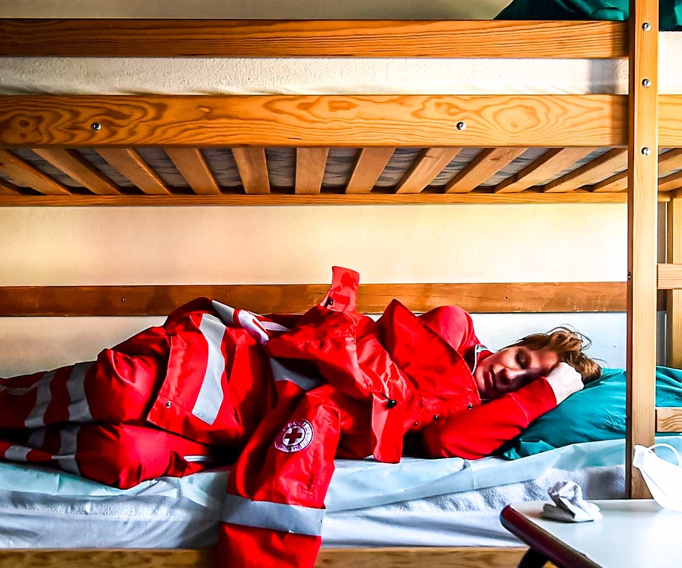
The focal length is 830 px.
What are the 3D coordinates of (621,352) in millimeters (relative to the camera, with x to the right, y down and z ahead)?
(830, 211, 2543)

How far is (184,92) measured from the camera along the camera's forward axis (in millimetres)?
1530

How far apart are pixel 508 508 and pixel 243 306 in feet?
5.10

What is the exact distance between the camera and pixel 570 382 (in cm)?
185

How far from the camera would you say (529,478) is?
1593 mm

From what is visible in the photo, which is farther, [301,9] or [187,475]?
[301,9]

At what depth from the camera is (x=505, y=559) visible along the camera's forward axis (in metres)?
1.51

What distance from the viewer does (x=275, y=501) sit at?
1.44 m

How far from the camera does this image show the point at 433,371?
6.05ft

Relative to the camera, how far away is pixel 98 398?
154cm

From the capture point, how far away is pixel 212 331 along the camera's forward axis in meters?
1.73

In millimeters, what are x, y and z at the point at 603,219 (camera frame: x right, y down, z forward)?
(770, -181, 2566)

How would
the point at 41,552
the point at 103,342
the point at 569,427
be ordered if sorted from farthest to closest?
the point at 103,342 > the point at 569,427 > the point at 41,552

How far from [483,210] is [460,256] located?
15 cm

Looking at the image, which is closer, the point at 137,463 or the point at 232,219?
the point at 137,463

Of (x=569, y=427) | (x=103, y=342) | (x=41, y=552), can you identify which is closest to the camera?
(x=41, y=552)

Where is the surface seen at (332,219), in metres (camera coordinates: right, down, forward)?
(-0.03, -0.19, 2.48)

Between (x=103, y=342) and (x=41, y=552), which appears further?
(x=103, y=342)

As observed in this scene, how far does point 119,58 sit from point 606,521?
3.74 ft

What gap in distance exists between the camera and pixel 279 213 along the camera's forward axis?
97.6 inches

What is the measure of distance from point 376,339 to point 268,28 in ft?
2.19

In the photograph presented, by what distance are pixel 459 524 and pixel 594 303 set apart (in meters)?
1.17

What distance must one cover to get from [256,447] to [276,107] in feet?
2.05
